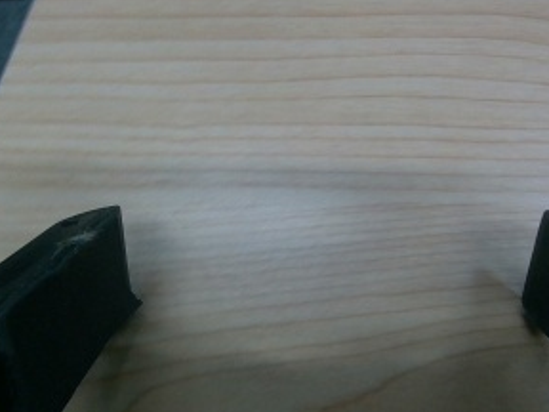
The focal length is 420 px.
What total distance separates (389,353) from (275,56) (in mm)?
94

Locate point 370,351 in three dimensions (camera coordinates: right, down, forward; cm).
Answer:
(2.2, 3.3, 9.4)

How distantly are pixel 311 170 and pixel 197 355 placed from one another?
0.056 meters

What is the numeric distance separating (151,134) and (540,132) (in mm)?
113

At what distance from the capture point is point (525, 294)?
0.094m

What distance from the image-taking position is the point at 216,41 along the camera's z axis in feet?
0.450

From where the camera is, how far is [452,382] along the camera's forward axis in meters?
0.090

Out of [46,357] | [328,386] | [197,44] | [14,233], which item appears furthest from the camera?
[197,44]

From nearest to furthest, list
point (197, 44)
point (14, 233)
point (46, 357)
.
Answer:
point (46, 357) < point (14, 233) < point (197, 44)

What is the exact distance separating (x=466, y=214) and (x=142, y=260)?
8.5cm

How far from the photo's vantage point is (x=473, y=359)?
9.1cm

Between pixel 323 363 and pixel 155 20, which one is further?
pixel 155 20

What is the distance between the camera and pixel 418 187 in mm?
110

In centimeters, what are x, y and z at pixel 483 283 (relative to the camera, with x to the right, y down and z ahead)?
(5.1, 1.9, 9.9)

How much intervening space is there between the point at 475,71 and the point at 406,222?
2.26 inches

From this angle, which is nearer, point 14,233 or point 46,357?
point 46,357

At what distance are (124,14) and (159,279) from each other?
9.8 centimetres

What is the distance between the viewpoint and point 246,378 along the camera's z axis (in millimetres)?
93

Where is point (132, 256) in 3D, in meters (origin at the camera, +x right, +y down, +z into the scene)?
(-0.037, 0.013, 0.108)

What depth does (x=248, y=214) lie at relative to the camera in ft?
0.362

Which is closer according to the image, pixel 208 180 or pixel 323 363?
pixel 323 363

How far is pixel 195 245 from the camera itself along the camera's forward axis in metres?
0.108

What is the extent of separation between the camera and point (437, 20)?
0.137 metres
